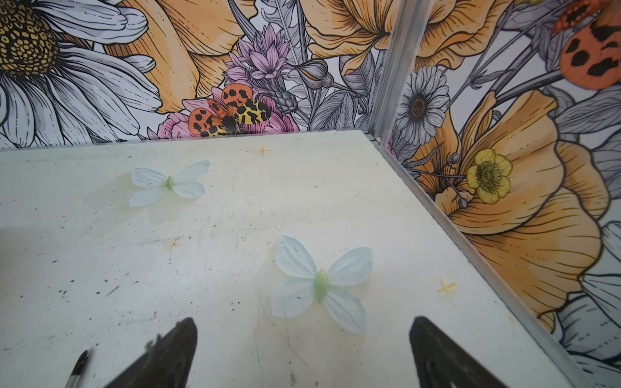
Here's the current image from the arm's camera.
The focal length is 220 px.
estimated depth of point 426,200:
11.8in
camera range to point 440,315:
7.7in
point 171,285 distance from lens:
7.9in
est. distance point 440,315 to point 454,354:
6.1in
point 355,155 distance from point 399,209:
4.7in
d(point 538,126, point 426,200):
5.0in
